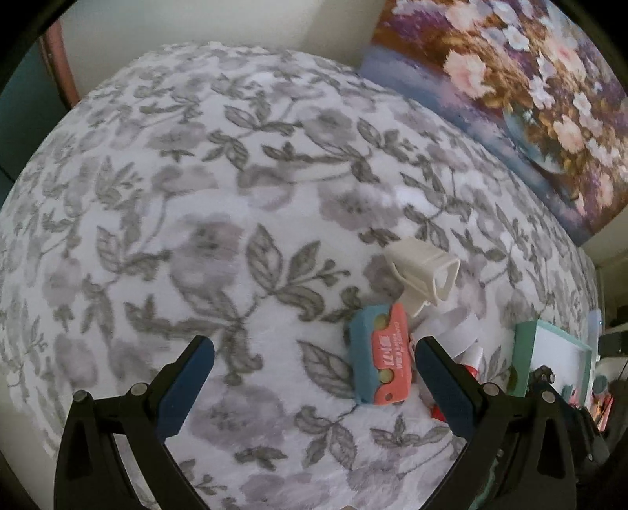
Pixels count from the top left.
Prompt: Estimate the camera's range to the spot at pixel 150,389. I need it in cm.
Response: About 6.2 cm.

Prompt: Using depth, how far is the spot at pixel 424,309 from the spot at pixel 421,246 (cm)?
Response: About 5.6 cm.

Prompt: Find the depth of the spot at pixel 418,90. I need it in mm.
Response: About 268 mm.

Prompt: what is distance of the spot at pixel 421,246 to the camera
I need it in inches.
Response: About 6.4 in.

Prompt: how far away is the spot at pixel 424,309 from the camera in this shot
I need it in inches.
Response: About 7.2 in.

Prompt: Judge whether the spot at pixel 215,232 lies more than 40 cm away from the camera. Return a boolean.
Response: False

